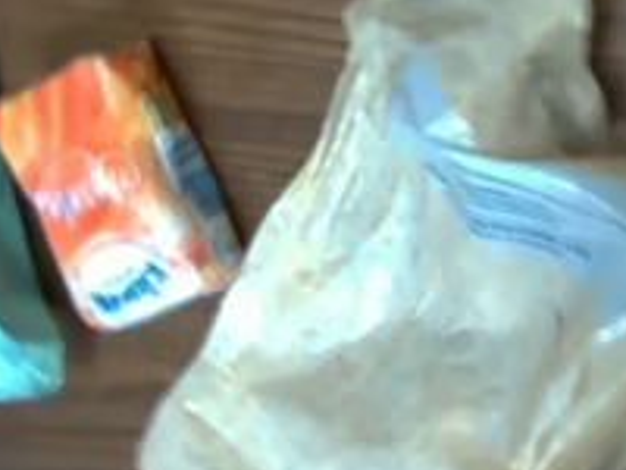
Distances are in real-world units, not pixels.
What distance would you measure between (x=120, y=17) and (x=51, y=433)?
16.6 cm

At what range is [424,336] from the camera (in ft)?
0.836

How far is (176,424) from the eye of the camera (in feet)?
1.094

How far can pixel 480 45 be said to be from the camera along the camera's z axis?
0.708 feet

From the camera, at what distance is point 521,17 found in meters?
0.220

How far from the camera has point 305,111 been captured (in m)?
0.288

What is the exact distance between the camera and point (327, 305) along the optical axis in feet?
0.908

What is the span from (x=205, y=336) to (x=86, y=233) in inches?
2.12

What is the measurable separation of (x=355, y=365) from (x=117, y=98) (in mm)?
99

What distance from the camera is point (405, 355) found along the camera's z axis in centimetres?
26.1

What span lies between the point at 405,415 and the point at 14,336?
0.457 ft

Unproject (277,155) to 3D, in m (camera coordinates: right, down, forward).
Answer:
(-0.009, -0.023, 0.298)

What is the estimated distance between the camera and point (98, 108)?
0.294 metres

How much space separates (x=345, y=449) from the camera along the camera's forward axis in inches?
11.10

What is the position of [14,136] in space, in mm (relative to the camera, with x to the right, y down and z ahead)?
(-84, -29, 309)

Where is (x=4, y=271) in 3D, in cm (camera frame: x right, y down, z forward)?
(-9.6, 1.1, 34.3)
